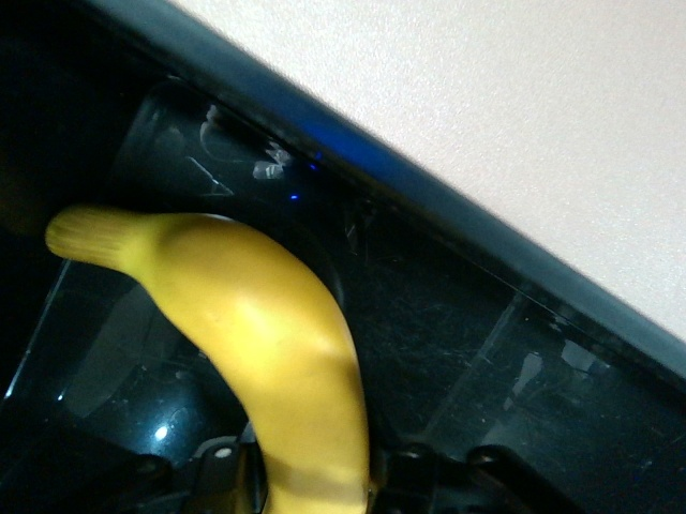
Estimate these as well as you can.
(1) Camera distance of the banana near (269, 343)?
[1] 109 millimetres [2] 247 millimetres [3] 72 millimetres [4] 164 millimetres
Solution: [1]
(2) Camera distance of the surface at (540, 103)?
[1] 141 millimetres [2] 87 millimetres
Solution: [1]
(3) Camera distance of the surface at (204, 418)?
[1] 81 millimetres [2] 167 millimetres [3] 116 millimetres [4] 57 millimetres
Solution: [2]
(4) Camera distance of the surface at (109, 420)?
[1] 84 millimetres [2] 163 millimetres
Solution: [2]
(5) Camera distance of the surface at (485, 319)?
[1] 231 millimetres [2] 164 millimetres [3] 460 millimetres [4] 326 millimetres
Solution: [2]
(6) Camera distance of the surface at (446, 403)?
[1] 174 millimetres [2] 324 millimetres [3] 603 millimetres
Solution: [1]
